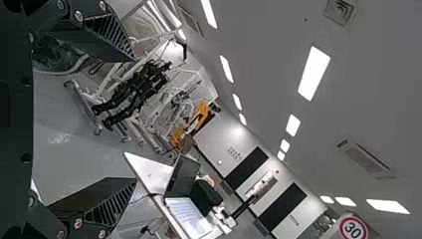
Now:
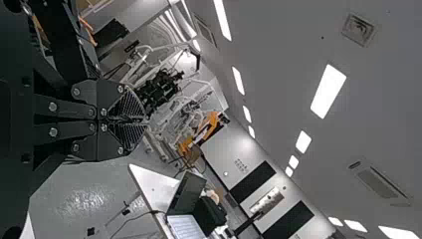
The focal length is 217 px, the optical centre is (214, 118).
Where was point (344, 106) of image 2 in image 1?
[330, 86]
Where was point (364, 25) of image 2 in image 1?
[345, 6]
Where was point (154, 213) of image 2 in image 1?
[152, 196]
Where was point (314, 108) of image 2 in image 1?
[301, 91]
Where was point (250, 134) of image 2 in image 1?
[241, 122]
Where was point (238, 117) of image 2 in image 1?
[229, 105]
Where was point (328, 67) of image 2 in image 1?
[313, 49]
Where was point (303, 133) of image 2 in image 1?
[292, 117]
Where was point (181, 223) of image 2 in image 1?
[179, 204]
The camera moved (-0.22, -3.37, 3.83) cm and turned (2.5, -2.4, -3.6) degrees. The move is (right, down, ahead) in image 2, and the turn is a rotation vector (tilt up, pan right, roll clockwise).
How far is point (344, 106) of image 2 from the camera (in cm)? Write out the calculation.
In image 1: (330, 86)
Lens distortion: small
Without the rotation = (330, 86) rotated by (-2.5, 2.4, 3.6) degrees = (343, 103)
Shift in y = 103 - 106 = -3 px, too small to triangulate
Estimated depth ≈ 288.2 cm
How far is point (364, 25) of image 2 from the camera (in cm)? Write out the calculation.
In image 1: (345, 6)
Lens distortion: small
Without the rotation = (345, 6) rotated by (-2.5, 2.4, 3.6) degrees = (361, 24)
Shift in x = 361 - 364 = -3 px, too small to triangulate
Estimated depth ≈ 187.4 cm
